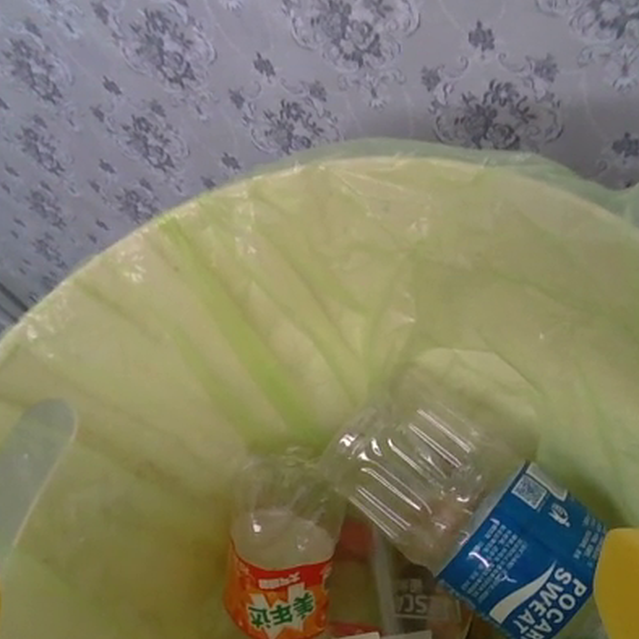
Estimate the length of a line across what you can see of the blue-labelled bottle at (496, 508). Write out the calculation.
Physical span ≈ 6.4 cm
Endpoints: (441, 578), (532, 464)
Span in the image = √((532 − 441)² + (578 − 464)²) = 146 px
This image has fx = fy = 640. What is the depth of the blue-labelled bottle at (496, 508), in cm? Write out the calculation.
Distance from the camera = focal length × physical span ÷ span in the image = 640 × 6.4 ÷ 146 = 28.1 cm
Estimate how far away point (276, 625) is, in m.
0.309
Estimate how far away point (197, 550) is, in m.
0.331
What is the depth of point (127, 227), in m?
0.540
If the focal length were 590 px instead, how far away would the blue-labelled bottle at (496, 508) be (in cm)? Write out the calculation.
Distance from the camera = focal length × physical span ÷ span in the image = 590 × 6.4 ÷ 146 = 25.9 cm
